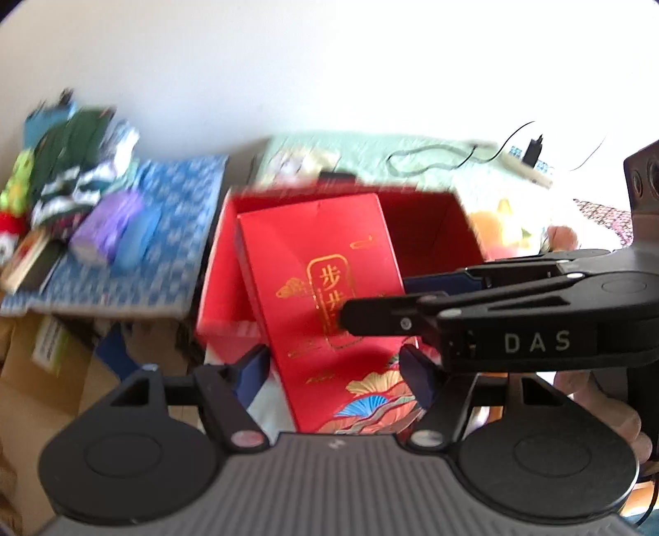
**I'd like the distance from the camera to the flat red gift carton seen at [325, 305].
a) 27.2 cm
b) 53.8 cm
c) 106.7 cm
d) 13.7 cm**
d

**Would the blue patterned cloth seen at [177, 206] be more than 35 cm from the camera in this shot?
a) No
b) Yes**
b

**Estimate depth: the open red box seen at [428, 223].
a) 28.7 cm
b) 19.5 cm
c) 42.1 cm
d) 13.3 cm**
c

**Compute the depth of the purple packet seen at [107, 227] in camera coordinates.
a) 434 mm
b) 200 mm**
a

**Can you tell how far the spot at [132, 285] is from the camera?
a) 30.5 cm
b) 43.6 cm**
b

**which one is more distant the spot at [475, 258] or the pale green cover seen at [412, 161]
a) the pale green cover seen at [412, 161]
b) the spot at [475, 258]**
a

